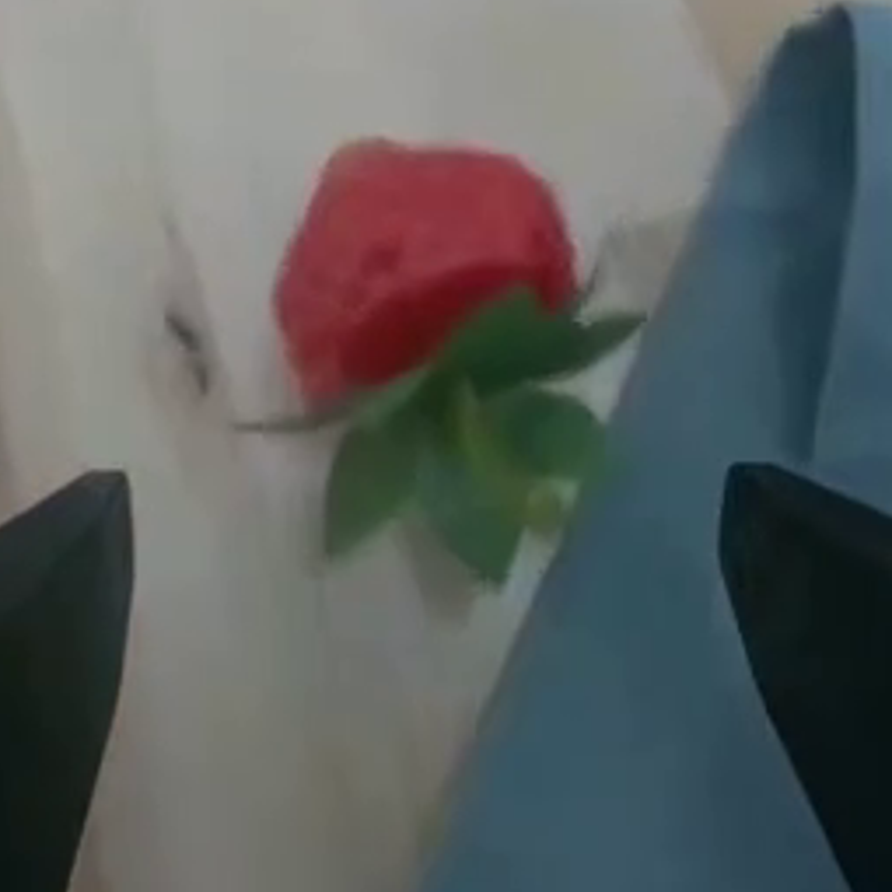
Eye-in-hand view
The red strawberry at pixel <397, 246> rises 1.2 inches from the table.
